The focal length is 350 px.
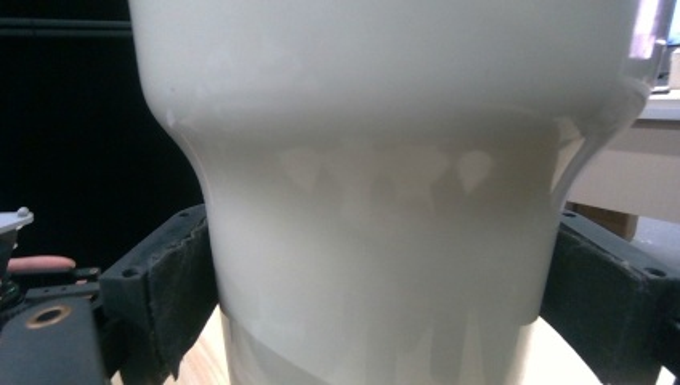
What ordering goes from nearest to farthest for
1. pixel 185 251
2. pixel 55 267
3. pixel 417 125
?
pixel 417 125
pixel 185 251
pixel 55 267

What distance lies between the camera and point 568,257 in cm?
7.6

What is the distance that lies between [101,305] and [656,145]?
1.554 meters

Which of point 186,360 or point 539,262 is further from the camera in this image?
point 186,360

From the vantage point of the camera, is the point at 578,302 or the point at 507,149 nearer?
the point at 507,149

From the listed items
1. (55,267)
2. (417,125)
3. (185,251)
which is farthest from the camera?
(55,267)

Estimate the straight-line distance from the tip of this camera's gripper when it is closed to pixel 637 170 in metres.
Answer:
1.509

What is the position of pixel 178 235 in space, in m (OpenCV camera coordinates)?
(-0.035, 0.009, 0.075)

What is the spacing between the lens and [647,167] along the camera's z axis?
3.867ft

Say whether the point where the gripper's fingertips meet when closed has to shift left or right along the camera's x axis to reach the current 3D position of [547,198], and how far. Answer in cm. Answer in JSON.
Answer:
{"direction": "right", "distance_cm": 2.7}

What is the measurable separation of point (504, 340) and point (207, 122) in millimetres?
68

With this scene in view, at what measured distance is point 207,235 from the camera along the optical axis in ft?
0.261

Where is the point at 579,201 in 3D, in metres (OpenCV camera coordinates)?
(0.982, 0.032, 1.406)

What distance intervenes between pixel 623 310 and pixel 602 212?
5.900 ft

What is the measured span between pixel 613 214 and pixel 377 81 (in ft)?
5.984

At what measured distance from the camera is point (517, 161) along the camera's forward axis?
52mm

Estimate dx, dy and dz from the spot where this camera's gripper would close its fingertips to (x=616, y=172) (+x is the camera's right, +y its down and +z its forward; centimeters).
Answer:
(101.1, -8.6, 115.3)

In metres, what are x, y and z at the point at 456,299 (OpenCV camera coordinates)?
(0.020, 0.018, 0.060)

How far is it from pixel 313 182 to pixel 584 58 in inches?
1.64

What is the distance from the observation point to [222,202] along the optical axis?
64mm

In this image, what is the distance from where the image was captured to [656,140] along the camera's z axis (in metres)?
1.145

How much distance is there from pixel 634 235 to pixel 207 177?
1.853m

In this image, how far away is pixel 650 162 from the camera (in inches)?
46.05

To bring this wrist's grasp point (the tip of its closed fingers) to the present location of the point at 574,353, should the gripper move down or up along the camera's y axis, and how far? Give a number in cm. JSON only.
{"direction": "down", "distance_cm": 13.7}

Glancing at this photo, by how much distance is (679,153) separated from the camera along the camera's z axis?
109.8 cm

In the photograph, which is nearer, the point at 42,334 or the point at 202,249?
the point at 42,334

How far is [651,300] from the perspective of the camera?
0.061 meters
